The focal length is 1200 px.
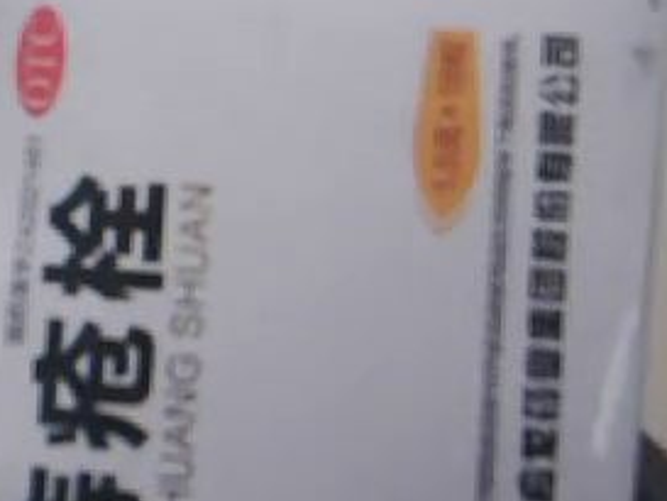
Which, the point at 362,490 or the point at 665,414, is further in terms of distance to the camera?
the point at 665,414

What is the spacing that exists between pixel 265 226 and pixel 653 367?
135mm

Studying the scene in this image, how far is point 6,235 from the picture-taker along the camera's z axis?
0.087m

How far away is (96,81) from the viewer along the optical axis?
0.087 m

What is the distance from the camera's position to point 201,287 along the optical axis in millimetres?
87

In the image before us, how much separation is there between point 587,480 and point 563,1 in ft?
0.111

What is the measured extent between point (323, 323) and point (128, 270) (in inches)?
0.58

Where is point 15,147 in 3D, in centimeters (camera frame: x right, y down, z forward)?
(-2.3, -0.8, 8.7)

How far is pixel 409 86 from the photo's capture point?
8.6cm

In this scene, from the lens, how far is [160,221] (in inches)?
3.41

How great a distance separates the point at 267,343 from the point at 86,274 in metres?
0.014

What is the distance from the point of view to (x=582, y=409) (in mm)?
87

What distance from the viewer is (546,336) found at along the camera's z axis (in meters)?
0.086

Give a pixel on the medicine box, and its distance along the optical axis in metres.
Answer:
(306, 372), 0.086 metres

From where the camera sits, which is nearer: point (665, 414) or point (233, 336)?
point (233, 336)

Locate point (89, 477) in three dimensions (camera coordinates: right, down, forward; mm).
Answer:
(-18, 16, 88)

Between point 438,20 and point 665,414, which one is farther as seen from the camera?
point 665,414

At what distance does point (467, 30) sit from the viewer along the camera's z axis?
8.6cm
